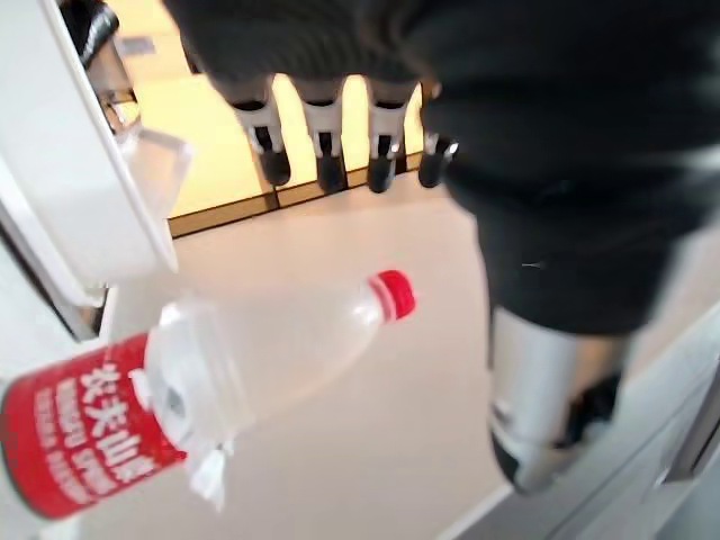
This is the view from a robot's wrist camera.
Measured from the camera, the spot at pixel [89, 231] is 0.295 meters away.
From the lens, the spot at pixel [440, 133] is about 0.067 meters away.
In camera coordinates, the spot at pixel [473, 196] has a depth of 0.066 meters.
